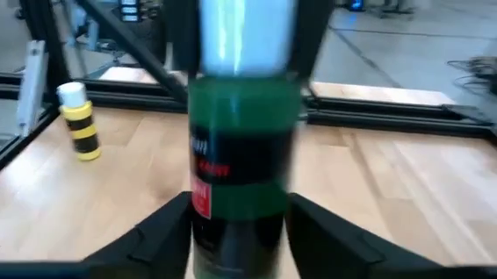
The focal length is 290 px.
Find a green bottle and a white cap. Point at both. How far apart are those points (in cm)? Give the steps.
Green bottle: pixel (244, 109), depth ≈ 7.3 cm
White cap: pixel (70, 91), depth ≈ 33.2 cm
Gap across the image ≈ 18.7 cm
Depth gap = 33.2 - 7.3 = 25.9 cm
Straight-line distance = √(gap across the image² + depth gap²) = √(18.7² + 25.9²) = 31.9 cm
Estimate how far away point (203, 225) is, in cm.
9.0
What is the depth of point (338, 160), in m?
0.41
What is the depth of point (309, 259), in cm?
8.5
